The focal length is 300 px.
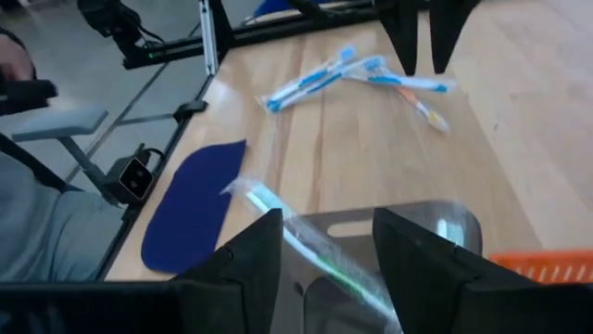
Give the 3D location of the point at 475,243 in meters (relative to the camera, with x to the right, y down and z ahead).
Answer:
(0.110, 0.046, 0.184)

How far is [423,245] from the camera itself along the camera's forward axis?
7.3cm

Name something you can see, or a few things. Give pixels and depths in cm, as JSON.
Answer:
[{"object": "green wrapped toothbrush", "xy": [311, 246], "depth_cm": 20.5}]

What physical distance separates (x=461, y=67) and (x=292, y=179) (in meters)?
0.30

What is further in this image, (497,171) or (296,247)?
(497,171)

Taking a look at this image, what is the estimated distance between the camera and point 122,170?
14.26 inches

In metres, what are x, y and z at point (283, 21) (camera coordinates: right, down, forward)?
(-0.030, -0.325, 0.662)

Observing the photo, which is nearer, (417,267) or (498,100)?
(417,267)

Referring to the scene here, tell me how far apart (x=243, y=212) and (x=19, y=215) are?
2.094 ft

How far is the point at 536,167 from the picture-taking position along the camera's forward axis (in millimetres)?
291

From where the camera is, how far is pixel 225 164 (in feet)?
1.31

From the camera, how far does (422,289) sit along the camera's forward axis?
0.07 meters

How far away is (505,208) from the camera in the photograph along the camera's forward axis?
0.27 meters

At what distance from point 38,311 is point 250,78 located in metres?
0.56

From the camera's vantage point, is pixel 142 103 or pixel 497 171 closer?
pixel 497 171

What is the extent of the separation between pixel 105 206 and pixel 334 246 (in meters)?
0.75

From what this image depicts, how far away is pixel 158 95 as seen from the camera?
2.49m

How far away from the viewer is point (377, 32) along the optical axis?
1.858 feet
